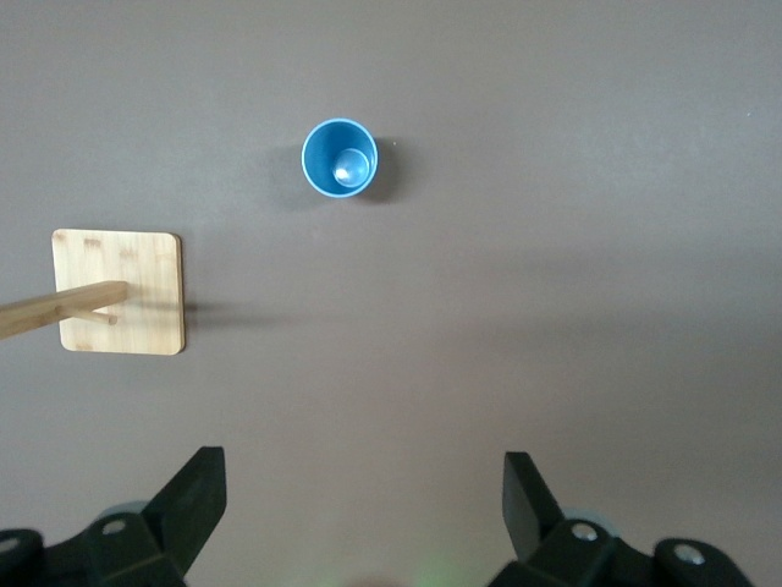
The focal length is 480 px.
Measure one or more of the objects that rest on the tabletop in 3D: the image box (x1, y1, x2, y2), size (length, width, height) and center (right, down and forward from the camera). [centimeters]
1. blue cup: [302, 119, 379, 198]; [8.3, 7.2, 9.0]; [-5.7, -15.3, 54.7] cm

